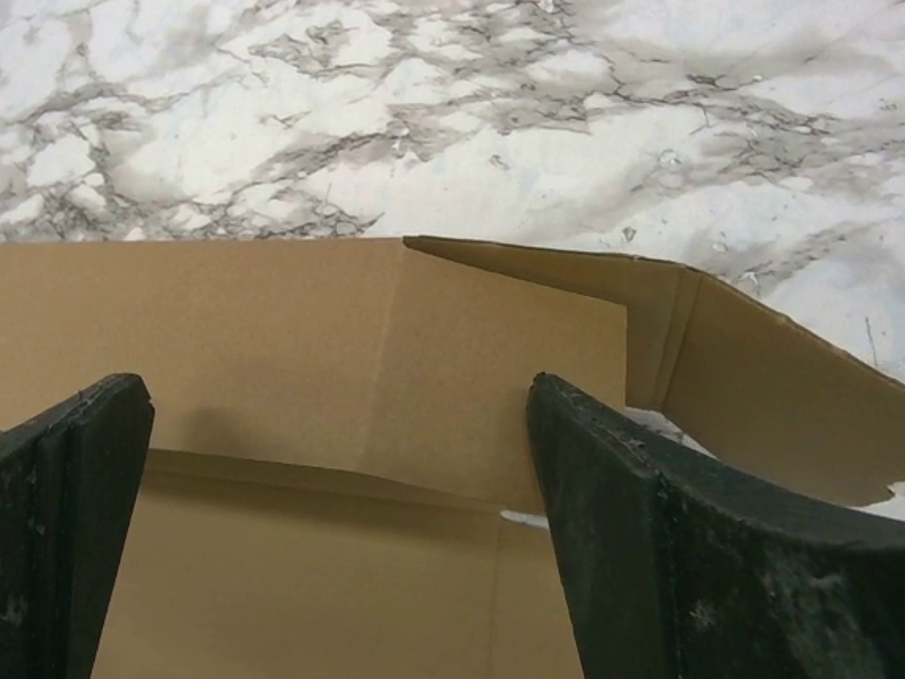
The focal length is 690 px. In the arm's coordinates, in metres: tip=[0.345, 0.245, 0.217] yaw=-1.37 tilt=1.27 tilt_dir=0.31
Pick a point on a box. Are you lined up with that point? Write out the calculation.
Box: at (339, 358)
Going straight down, the gripper lands at: (347, 397)
Offset right in the image: about -0.002 m
Offset up in the image: about 0.010 m
Image right, in the arm's axes = (cos(yaw), sin(yaw)) = (cos(-1.37), sin(-1.37)) = (0.199, -0.980)
Image up, in the arm's axes = (-sin(yaw), cos(yaw)) = (0.980, 0.199)
Move = offset right * image right + offset up * image up = -0.002 * (0.199, -0.980) + 0.010 * (0.980, 0.199) = (0.009, 0.004) m
Goal = tip + move = (0.345, 0.245) + (0.009, 0.004) = (0.354, 0.249) m
Length of the move = sqrt(0.009^2 + 0.004^2) = 0.010 m
Lined up (within 0.02 m)? 0.010 < 0.02, so yes
